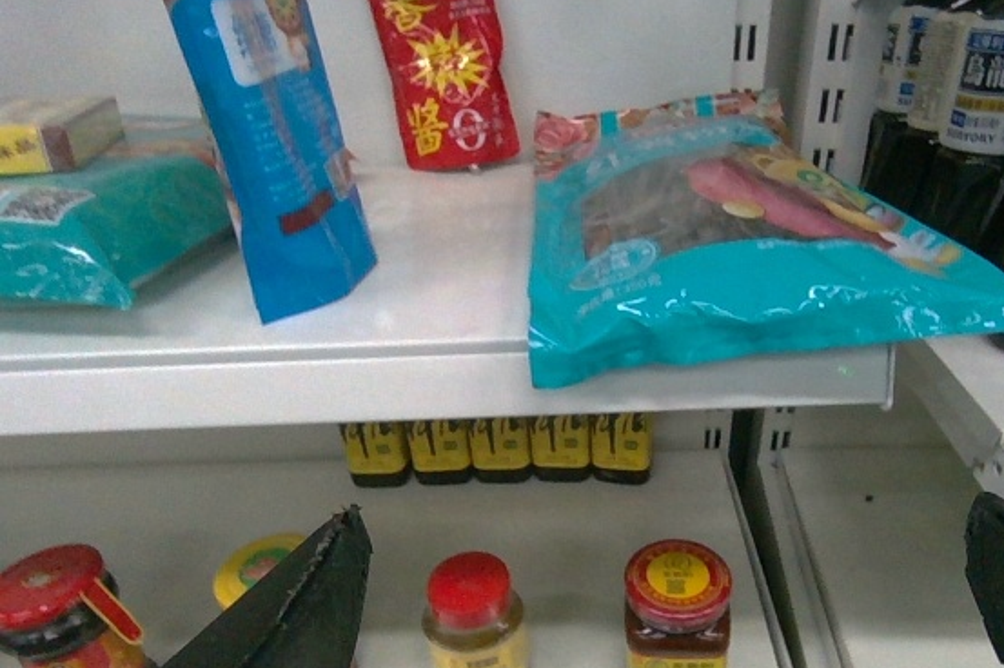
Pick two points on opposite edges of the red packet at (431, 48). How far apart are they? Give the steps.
Physical span: about 9.0 cm
Edge pixels: (386, 60), (499, 32)
Apparent span = sqrt((499 - 386)^2 + (60 - 32)^2) = 116 px
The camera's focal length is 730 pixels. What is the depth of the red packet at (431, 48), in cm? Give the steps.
Depth = focal length * physical span / apparent span = 730 * 9.0 / 116 = 56.6 cm
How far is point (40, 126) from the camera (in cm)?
35.8
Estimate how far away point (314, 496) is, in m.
0.717
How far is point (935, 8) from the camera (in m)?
0.512
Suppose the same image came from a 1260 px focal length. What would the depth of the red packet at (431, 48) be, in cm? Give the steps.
Depth = focal length * physical span / apparent span = 1260 * 9.0 / 116 = 97.8 cm
